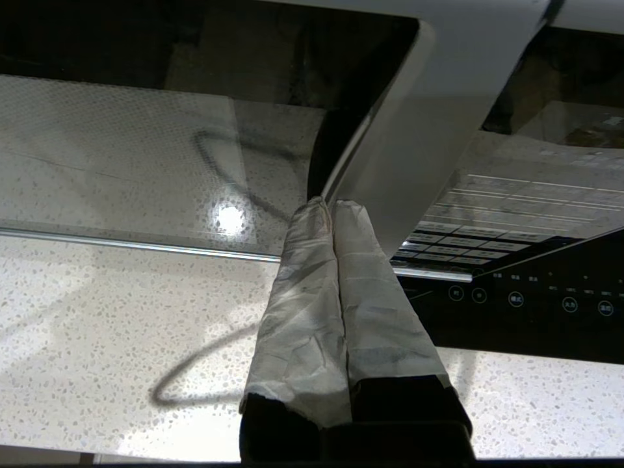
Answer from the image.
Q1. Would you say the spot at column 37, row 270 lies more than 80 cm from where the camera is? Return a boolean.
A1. false

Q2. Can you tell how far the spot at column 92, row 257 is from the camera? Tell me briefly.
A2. About 33.6 cm.

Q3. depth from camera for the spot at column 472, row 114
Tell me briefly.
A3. Approximately 10.6 cm.

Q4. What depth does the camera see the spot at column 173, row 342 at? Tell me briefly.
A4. Maybe 32.6 cm.

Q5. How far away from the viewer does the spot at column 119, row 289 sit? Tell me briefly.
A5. It's 33.2 cm away.

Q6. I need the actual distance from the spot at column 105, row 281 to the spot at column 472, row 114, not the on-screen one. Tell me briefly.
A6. About 31.4 cm.

